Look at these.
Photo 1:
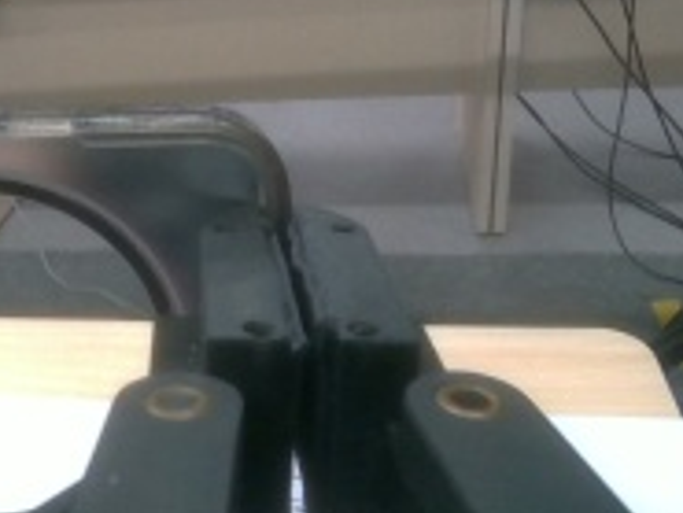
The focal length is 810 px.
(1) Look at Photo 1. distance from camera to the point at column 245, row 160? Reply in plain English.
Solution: 0.4 feet.
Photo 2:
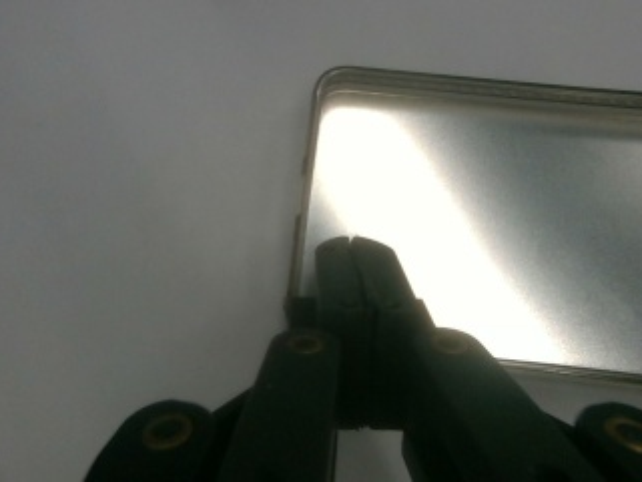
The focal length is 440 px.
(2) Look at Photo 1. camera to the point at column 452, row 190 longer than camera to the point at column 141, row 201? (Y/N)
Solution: Y
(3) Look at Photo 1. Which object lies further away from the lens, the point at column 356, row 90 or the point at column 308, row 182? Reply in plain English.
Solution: Looks like the point at column 308, row 182.
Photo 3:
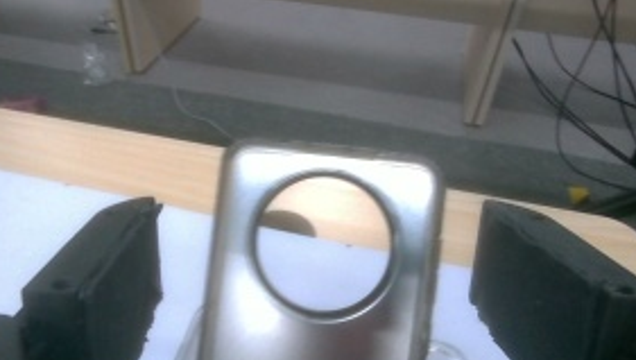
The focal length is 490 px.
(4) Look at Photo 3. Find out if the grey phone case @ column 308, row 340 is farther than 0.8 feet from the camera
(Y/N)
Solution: N
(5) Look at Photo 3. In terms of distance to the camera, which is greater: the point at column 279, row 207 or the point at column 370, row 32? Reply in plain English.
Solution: That's the point at column 370, row 32.
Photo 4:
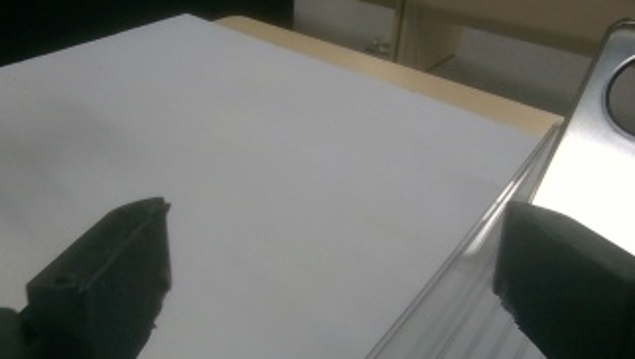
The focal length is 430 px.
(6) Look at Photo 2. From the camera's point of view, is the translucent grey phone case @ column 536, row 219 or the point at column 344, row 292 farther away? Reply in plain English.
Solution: The translucent grey phone case @ column 536, row 219 is further away.
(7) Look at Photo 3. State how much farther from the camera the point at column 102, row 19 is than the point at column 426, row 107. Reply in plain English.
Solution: That's about 1.2 feet.
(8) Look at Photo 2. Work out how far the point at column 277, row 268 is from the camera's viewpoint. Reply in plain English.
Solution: Maybe 0.4 feet.
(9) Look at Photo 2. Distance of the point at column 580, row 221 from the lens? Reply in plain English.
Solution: I'd say 0.4 feet.
